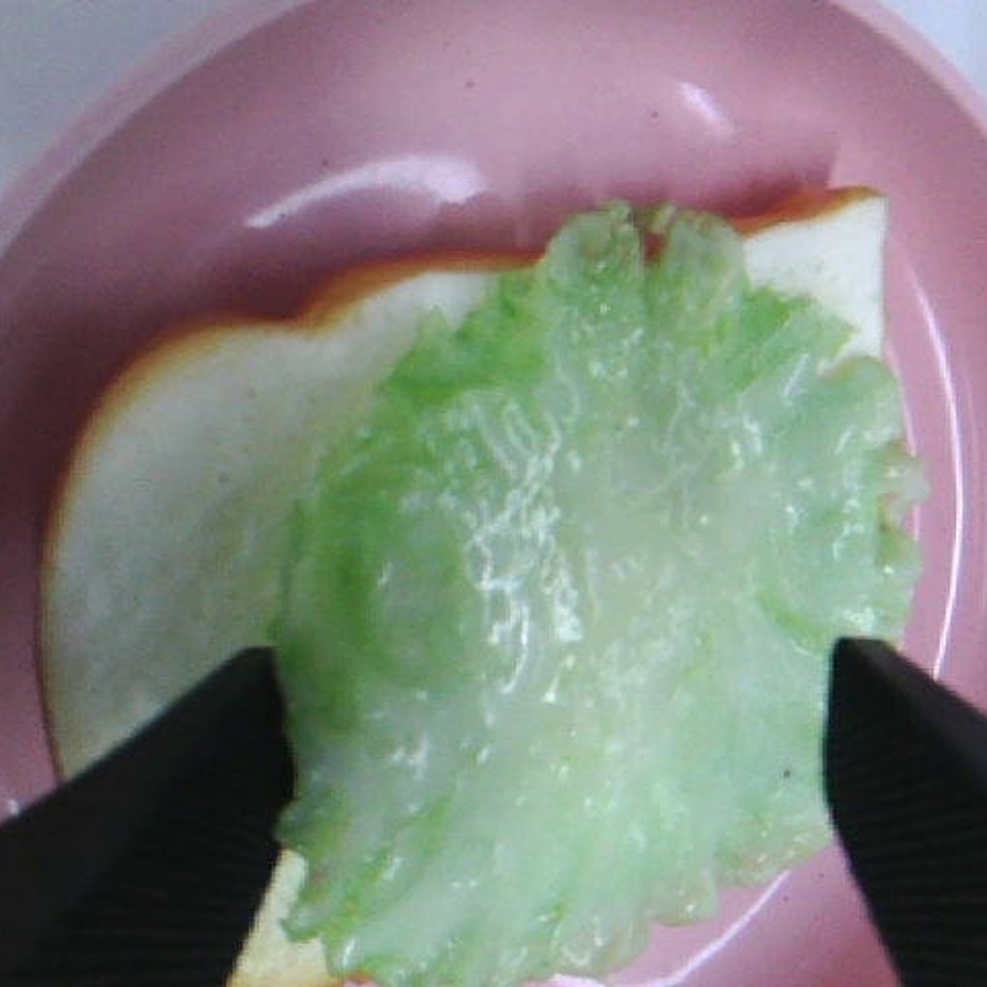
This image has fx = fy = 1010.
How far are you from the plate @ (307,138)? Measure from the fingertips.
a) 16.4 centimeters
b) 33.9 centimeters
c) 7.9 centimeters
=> c)
